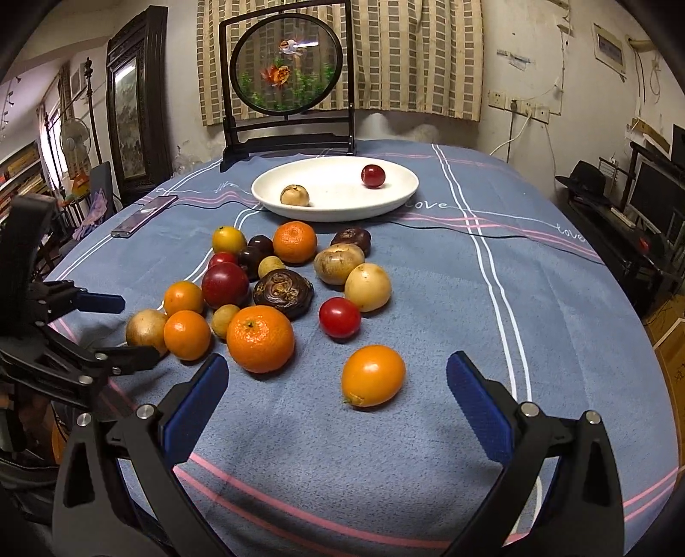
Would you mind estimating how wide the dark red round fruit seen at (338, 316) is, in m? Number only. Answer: 0.029
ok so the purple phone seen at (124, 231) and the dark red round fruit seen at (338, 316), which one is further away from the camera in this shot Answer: purple phone
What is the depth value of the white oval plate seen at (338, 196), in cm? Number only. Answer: 38.6
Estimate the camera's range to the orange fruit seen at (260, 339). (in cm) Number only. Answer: 14.9
